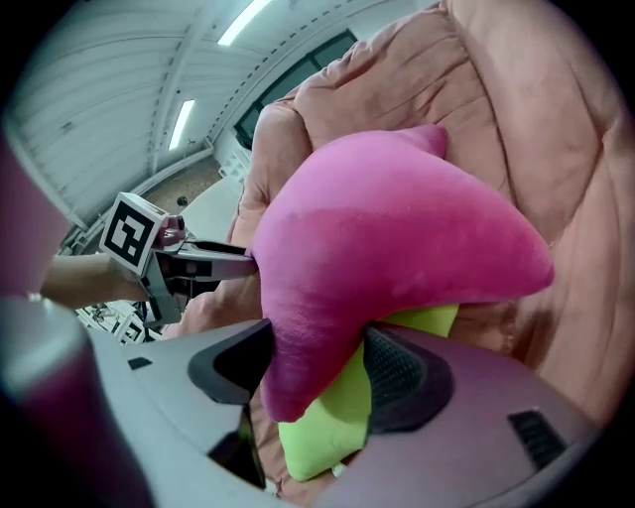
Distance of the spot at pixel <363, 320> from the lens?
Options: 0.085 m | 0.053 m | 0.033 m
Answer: 0.085 m
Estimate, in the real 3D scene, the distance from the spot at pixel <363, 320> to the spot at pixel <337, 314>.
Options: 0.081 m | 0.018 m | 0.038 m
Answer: 0.018 m
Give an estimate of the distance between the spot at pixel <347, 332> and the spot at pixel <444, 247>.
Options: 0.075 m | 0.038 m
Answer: 0.075 m
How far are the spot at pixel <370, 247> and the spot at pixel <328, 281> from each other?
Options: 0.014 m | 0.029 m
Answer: 0.029 m
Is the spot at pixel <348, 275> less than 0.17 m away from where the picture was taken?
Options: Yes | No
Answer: Yes
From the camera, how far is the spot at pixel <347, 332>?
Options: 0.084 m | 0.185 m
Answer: 0.084 m
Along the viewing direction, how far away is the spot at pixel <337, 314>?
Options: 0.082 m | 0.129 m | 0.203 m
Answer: 0.082 m
